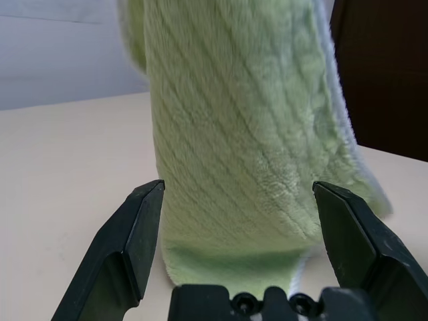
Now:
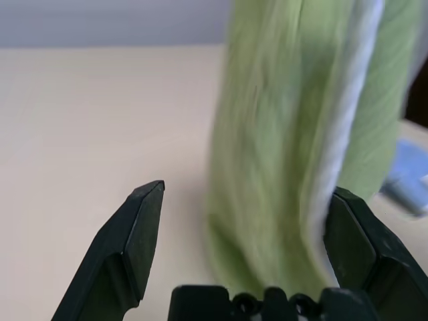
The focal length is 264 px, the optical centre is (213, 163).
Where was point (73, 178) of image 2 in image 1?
[8, 236]
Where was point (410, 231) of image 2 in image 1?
hidden
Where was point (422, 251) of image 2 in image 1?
hidden
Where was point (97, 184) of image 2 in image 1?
[38, 235]
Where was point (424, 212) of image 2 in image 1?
hidden
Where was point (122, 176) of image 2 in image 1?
[64, 222]
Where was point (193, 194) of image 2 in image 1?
hidden
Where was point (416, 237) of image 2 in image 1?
hidden
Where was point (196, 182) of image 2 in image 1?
hidden
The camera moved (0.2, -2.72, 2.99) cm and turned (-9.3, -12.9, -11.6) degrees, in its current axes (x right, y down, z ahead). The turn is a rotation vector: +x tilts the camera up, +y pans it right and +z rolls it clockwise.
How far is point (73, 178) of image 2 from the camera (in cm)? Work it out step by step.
Same point in image 1: (8, 236)
Lens distortion: small
With the camera's turn undone = (8, 236) rotated by (9.3, 12.9, 11.6) degrees = (88, 155)
Disparity in y = 155 - 178 = -23 px
Pixels from centre = 155 - 163 = -8 px
Depth = (focal length * move down - pixels from centre * move ahead) / disparity = (264 * (-2.72) - (-8) * 2.99) / (-23) = (-718.08 - (-23.92)) / (-23) = -694.16 / (-23) = 30.2 cm
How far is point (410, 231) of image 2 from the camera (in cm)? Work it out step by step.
Same point in image 1: hidden, so can't triangulate
Depth ≈ 30.1 cm
